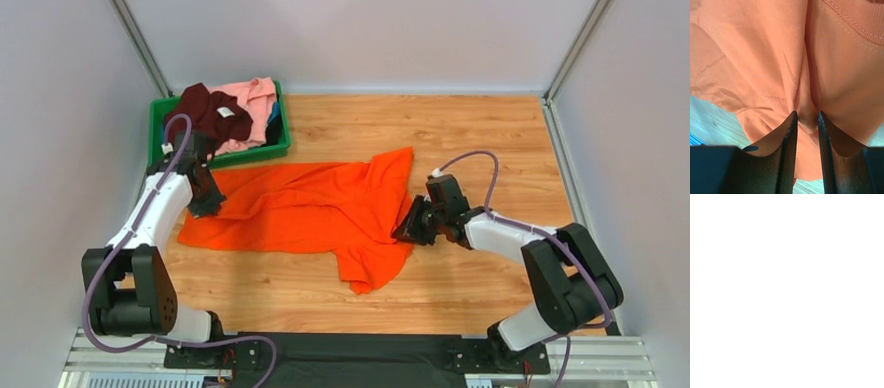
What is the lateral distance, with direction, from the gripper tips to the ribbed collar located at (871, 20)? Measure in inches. 1.2 right
